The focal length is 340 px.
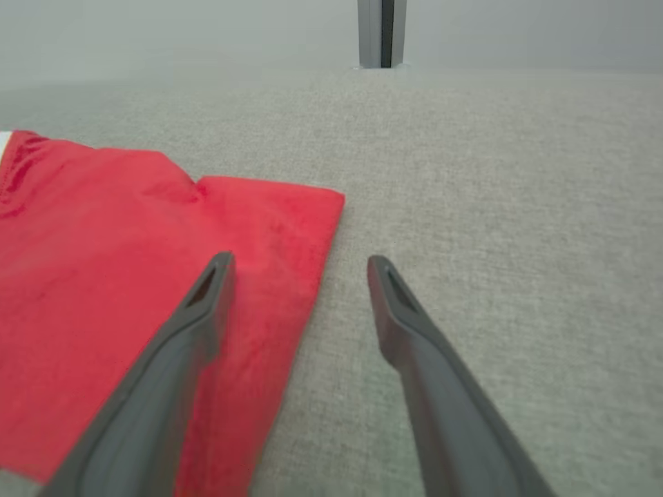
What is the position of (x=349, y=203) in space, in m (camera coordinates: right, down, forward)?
(0.009, -0.022, 0.168)

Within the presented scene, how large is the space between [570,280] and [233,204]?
0.136 metres

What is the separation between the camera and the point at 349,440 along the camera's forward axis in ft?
0.337

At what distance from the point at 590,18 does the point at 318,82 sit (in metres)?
0.444

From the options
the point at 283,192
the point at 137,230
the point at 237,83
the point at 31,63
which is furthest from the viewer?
the point at 31,63

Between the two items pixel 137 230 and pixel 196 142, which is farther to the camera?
pixel 196 142

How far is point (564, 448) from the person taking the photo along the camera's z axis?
9.8 centimetres

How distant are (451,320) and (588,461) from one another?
5.2 cm

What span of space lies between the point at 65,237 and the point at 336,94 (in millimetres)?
199

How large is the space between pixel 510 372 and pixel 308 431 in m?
0.067

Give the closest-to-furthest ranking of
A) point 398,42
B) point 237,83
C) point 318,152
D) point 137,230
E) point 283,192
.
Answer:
point 137,230 → point 283,192 → point 318,152 → point 237,83 → point 398,42

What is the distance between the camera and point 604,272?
5.23 inches

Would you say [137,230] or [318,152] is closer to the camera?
[137,230]

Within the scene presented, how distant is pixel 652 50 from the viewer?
1.534 feet

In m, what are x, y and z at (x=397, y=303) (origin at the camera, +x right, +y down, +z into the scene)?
(0.017, 0.014, 0.091)

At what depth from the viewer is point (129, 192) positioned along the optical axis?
14.5 cm

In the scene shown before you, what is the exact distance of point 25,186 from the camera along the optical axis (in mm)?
166

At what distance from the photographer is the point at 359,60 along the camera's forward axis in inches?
22.13

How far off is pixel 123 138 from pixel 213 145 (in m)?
0.085

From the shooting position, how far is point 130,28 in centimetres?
57.6

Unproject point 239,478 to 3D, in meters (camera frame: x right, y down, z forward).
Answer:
(-0.026, 0.066, 0.095)

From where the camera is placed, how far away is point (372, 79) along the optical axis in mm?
266

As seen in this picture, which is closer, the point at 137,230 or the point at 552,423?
the point at 552,423
